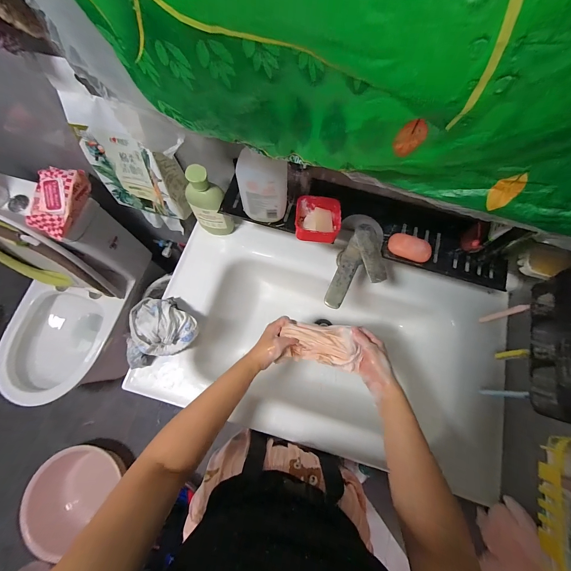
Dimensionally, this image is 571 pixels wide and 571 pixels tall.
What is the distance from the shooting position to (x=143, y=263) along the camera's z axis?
1089 mm

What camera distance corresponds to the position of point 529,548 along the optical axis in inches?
16.78

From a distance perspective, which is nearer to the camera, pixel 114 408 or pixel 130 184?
pixel 130 184

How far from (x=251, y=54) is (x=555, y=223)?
0.322 metres

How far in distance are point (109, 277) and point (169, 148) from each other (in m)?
0.770

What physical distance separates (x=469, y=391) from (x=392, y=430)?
1.047 feet

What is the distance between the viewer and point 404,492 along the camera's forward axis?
0.368 meters

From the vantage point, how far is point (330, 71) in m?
0.182

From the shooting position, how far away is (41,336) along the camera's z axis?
109.1 centimetres

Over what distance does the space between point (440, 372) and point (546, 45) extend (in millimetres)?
668

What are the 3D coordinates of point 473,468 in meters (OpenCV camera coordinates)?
(0.394, 0.382, 0.551)

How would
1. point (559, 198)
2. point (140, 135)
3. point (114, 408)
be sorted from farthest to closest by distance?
point (114, 408), point (140, 135), point (559, 198)

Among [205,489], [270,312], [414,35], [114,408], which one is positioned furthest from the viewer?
[114,408]

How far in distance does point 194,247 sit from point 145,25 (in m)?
0.532

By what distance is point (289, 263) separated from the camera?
795 millimetres

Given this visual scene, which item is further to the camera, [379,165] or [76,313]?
[76,313]

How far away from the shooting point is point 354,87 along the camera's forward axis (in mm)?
187

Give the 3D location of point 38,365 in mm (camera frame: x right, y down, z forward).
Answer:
(-974, 318, 1073)

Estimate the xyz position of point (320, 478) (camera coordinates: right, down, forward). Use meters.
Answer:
(0.059, 0.324, 0.446)

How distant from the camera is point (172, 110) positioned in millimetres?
255

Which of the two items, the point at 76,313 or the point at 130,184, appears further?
the point at 76,313

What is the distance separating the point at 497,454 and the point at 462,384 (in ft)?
0.467

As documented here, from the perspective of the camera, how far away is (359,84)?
18.3cm
